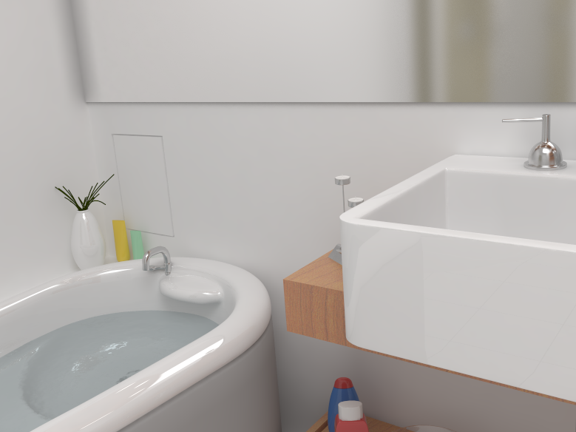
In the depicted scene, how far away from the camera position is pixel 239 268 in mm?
1927

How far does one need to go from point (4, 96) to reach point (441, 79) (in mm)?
1287

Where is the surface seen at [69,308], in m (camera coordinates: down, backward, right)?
(0.27, -1.92, -0.65)

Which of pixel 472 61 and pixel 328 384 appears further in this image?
pixel 328 384

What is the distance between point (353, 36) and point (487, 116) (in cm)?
37

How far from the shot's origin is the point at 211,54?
1.82m

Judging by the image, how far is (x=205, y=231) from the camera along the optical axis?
2032 mm

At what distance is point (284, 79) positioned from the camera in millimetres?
1700

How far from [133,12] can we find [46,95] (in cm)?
40

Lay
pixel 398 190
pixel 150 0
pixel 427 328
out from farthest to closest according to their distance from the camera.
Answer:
pixel 150 0, pixel 398 190, pixel 427 328

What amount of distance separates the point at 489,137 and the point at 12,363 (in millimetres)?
1316

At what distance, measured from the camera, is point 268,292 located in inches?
76.7

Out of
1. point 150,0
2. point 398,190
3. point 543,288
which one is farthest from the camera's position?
point 150,0

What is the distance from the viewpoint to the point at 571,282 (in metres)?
0.89

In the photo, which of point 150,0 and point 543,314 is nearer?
point 543,314

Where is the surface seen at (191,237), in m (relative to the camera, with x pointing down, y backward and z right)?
(0.07, -2.08, -0.31)

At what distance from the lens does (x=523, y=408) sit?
5.20 ft

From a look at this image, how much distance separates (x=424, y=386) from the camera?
5.66ft

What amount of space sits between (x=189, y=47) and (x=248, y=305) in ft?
2.48

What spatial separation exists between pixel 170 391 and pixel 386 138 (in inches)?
30.2

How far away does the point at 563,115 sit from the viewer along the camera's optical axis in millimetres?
1353

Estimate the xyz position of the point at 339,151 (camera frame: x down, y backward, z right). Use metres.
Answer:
(-0.17, -1.67, 0.13)

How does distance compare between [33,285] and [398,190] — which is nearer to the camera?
[398,190]
